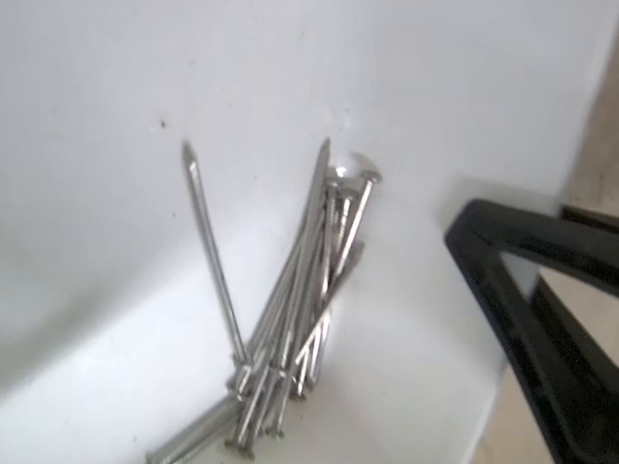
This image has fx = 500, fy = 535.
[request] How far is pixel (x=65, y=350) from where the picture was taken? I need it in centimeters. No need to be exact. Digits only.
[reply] 14
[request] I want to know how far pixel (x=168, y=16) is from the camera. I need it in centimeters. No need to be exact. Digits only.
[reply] 14
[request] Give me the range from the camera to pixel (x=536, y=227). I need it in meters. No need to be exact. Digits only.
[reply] 0.14
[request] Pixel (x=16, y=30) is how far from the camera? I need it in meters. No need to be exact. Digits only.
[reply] 0.12
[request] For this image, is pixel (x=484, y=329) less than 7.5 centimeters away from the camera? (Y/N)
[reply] N.
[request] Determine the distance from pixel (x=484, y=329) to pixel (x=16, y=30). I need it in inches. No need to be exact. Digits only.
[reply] 6
